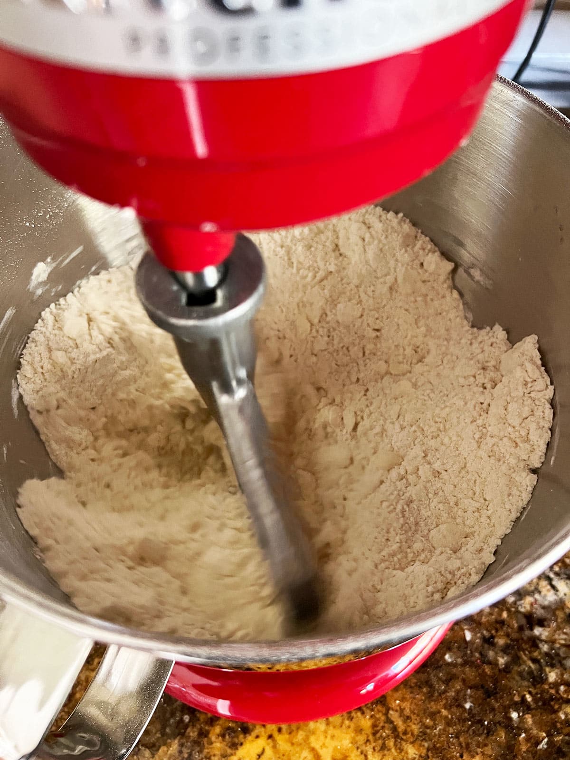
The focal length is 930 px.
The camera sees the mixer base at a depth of fifty-seven centimetres.
